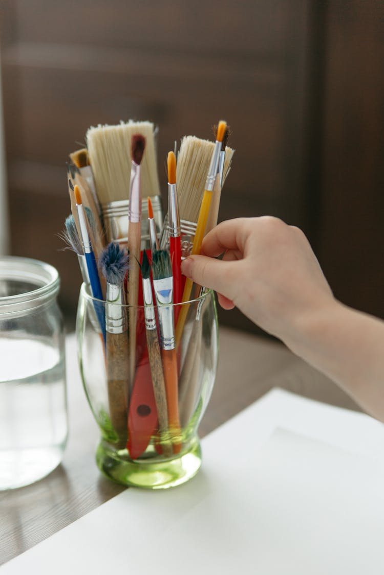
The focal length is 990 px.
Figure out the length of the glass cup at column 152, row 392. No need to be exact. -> About 11 cm
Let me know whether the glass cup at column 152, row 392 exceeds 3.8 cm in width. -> Yep
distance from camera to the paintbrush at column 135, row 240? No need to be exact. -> About 57 cm
